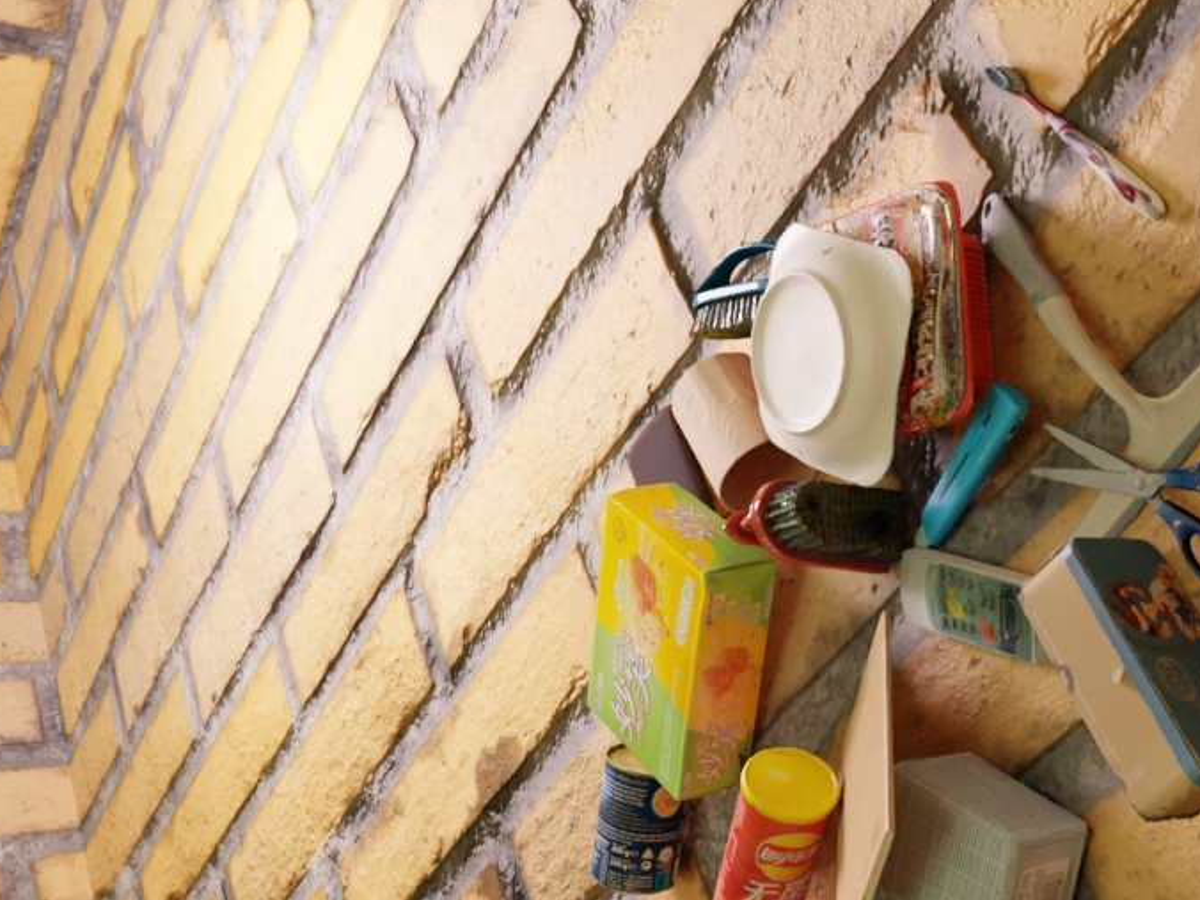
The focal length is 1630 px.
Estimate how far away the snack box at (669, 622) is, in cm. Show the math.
Opposite edges: (695, 496), (667, 792)
True size across the view ≈ 24.0 cm
Apparent size = √((695 − 667)² + (792 − 496)²) = 297 px
Distance from the camera = focal length × true size / apparent size = 1630 × 24.0 / 297 = 131.7 cm
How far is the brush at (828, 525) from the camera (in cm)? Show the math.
Opposite edges: (726, 517), (911, 538)
True size across the view ≈ 13.0 cm
Apparent size = √((911 − 726)² + (538 − 517)²) = 186 px
Distance from the camera = focal length × true size / apparent size = 1630 × 13.0 / 186 = 113.9 cm
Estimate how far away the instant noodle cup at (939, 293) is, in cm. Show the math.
Opposite edges: (887, 196), (966, 420)
True size across the view ≈ 16.4 cm
Apparent size = √((966 − 887)² + (420 − 196)²) = 238 px
Distance from the camera = focal length × true size / apparent size = 1630 × 16.4 / 238 = 112.3 cm
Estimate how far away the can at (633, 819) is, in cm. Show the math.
Opposite edges: (625, 747), (608, 888)
True size across the view ≈ 12.0 cm
Apparent size = √((625 − 608)² + (888 − 747)²) = 142 px
Distance from the camera = focal length × true size / apparent size = 1630 × 12.0 / 142 = 137.7 cm
